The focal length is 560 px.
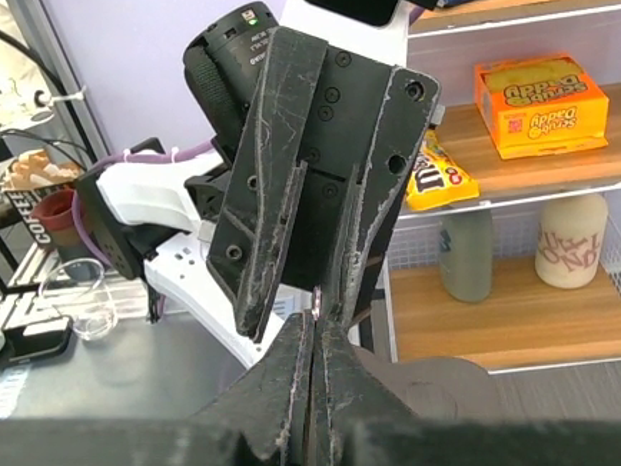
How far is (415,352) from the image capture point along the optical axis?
67.8cm

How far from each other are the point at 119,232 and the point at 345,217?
0.385 metres

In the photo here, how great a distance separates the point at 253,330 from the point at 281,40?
11.3 cm

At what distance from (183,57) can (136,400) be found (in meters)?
0.524

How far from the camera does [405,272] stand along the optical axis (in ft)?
2.610

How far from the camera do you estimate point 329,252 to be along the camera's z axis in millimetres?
230

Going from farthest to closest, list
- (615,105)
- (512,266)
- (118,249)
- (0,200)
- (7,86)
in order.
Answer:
(0,200) → (7,86) → (512,266) → (615,105) → (118,249)

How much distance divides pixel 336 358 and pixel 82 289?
0.862m

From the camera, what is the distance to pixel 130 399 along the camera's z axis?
2.319 feet

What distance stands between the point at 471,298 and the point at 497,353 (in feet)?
0.293

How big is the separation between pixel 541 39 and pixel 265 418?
656 millimetres

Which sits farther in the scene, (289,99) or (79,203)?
(79,203)

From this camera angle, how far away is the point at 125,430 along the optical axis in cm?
3.4

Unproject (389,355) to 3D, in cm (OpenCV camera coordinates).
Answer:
(10.0, 15.4, 69.6)

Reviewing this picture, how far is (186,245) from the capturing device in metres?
0.569

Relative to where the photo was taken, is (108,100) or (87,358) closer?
(108,100)

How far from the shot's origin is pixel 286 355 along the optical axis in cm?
11.2

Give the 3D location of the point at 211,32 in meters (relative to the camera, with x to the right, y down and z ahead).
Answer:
(-0.051, -0.104, 0.296)

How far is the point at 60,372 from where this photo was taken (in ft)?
2.511

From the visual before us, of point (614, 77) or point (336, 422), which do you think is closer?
point (336, 422)

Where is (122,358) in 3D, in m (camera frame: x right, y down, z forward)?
(-0.260, 0.174, 0.770)

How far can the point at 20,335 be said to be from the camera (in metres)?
0.822

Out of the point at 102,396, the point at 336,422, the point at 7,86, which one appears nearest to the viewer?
the point at 336,422
